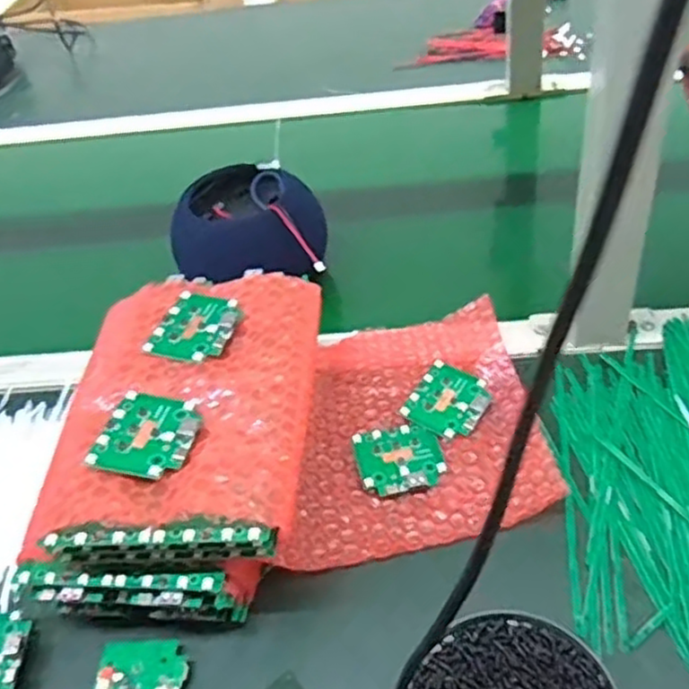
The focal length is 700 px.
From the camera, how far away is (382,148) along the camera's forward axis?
2.934ft

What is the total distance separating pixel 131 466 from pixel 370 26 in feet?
3.219

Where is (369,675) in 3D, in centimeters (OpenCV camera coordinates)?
(1.5, 18.8, 40.0)

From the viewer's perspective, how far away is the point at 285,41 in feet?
3.909

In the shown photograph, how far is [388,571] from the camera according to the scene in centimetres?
43.9

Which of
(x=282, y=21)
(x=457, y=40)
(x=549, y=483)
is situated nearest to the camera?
(x=549, y=483)

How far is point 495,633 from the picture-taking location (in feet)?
1.265

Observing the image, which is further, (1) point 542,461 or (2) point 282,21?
(2) point 282,21

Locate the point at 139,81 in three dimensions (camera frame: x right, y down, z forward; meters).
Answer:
(-0.329, -0.426, 1.157)

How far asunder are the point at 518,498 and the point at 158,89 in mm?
960

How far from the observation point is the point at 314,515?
1.521 feet

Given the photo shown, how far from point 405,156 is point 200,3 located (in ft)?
4.616

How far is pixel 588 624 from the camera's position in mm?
400

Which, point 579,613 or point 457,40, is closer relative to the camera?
point 579,613

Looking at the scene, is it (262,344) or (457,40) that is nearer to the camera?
(262,344)

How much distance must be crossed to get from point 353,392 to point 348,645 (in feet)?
0.621

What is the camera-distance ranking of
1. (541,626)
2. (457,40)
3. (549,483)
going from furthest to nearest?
1. (457,40)
2. (549,483)
3. (541,626)

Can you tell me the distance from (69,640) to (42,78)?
0.978m

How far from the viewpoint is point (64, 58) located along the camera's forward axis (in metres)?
1.199

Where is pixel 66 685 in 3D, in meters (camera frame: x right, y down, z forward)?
(-0.165, 0.204, 0.433)

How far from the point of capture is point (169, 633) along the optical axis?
427mm

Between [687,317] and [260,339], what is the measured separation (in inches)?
13.41

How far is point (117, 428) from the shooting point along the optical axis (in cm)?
42.2
